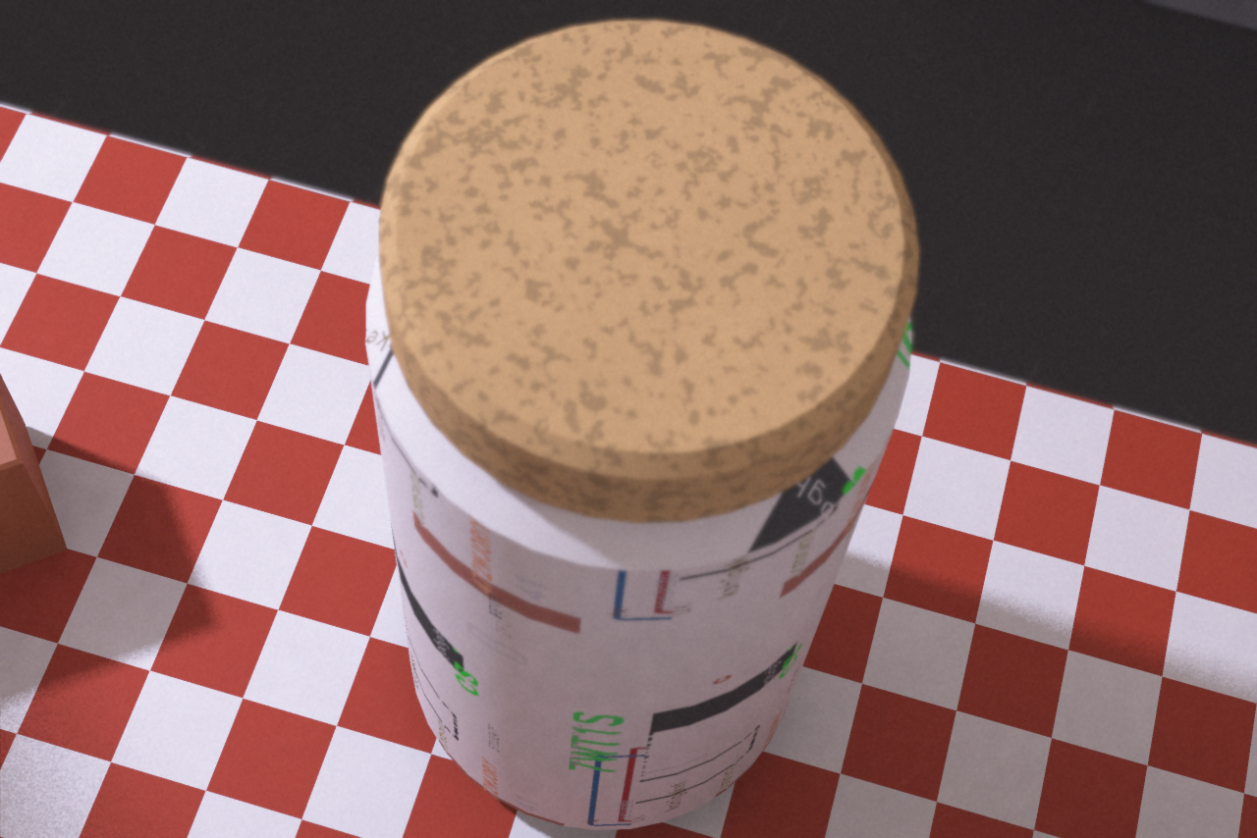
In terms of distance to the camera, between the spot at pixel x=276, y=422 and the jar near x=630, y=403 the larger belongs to the spot at pixel x=276, y=422.
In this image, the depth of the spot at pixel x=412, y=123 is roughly 144 cm.
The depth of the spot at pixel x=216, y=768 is 31 cm.
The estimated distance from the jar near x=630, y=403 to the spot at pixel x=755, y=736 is 11 cm.
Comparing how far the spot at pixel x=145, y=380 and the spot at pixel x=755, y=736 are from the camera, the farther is the spot at pixel x=145, y=380.
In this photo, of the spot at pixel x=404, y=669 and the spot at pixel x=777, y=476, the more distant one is the spot at pixel x=404, y=669.
